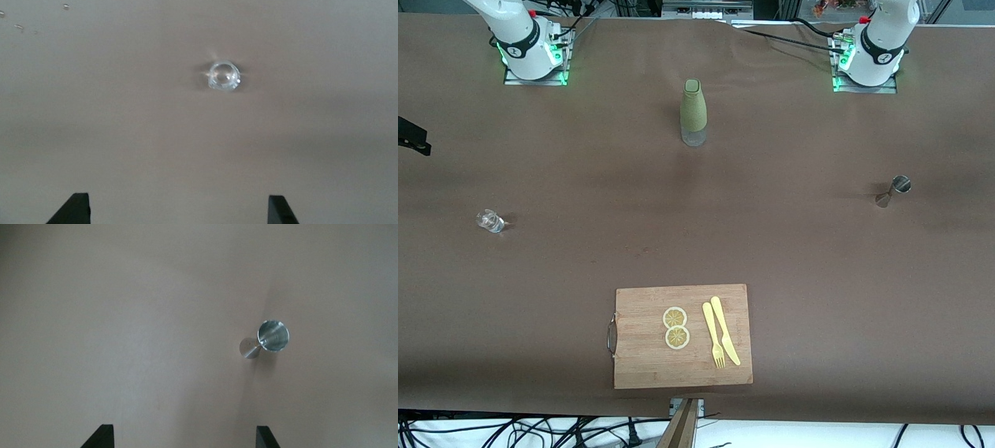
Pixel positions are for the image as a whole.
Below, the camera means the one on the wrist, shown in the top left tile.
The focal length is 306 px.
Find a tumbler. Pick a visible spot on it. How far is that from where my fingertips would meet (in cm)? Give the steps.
Where the fingertips would meet: at (181, 201), depth ≈ 16.4 cm
Tumbler: at (223, 77), depth ≈ 54.2 cm
Forward = object depth - fingertip depth = 54.2 - 16.4 = 37.8 cm
Right of the fingertips ≈ 5.0 cm
Down from the fingertips ≈ -8.2 cm
Total distance = sqrt(forward^2 + right^2 + down^2) = sqrt(37.8^2 + 5.0^2 + (-8.2)^2) = 39.0 cm
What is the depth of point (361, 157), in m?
0.567
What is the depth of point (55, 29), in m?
0.533
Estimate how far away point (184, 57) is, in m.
0.536
